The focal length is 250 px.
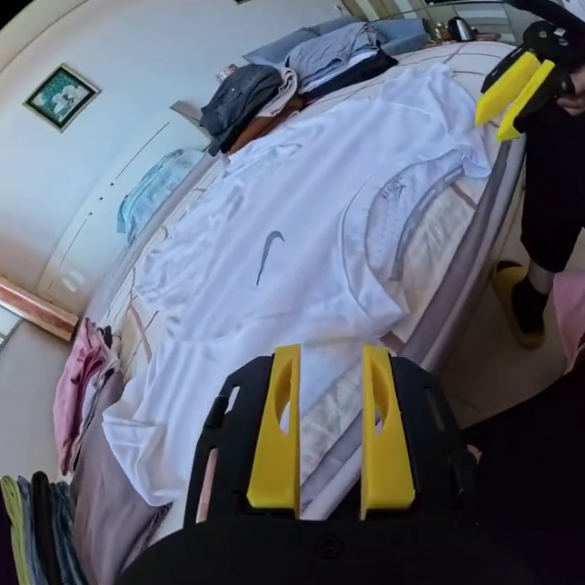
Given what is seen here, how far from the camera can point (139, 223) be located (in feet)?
5.26

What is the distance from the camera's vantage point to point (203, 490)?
0.180 ft

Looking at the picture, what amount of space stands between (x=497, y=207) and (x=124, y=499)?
0.60 meters

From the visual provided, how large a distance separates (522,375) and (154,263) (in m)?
1.02

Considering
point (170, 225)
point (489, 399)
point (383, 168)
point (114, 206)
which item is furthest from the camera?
point (114, 206)

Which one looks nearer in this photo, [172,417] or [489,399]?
[172,417]

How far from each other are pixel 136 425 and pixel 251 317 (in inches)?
7.25

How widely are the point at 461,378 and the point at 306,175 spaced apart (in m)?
0.63

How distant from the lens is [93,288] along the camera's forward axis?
1.80 metres

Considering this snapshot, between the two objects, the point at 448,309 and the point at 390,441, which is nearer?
the point at 390,441

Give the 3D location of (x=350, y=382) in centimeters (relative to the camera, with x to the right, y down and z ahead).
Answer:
(4.7, 7.3, 19.6)

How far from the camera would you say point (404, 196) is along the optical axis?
23.3cm

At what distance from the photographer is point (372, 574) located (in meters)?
0.03

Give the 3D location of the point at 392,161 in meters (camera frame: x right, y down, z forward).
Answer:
(0.106, -0.151, 0.257)

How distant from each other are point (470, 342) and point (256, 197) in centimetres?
65.9

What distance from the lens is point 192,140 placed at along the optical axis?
197.9 centimetres

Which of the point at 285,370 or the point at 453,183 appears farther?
the point at 453,183

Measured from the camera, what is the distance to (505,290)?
56.3 cm

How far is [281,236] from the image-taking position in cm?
28.2

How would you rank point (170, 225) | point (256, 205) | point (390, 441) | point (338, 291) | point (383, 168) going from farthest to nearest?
1. point (170, 225)
2. point (256, 205)
3. point (383, 168)
4. point (338, 291)
5. point (390, 441)

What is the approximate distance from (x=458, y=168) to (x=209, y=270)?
0.34 m

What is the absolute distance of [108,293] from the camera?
118.9 centimetres

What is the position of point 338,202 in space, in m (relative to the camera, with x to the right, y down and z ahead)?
(0.046, -0.096, 0.261)
